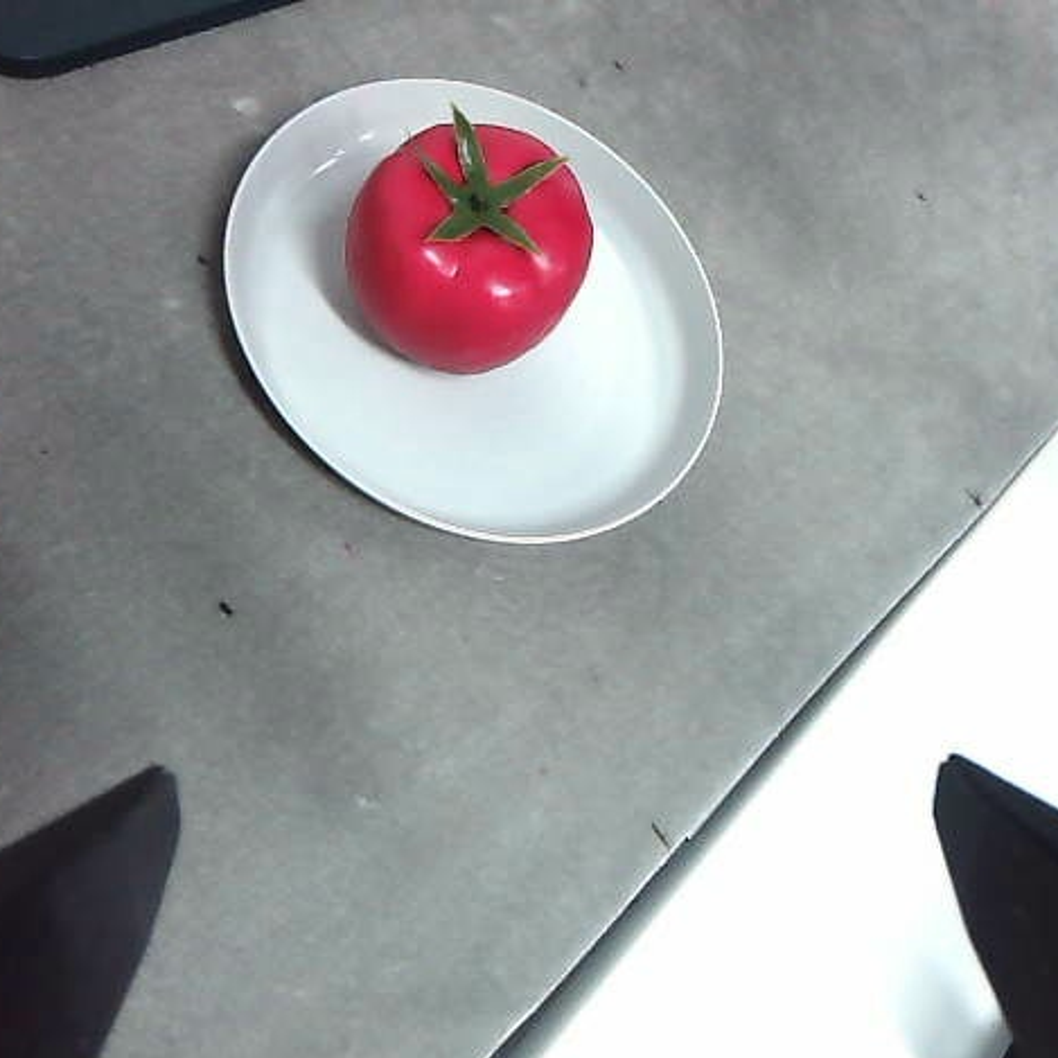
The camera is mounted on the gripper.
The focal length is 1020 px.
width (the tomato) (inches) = 3
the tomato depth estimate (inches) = 13
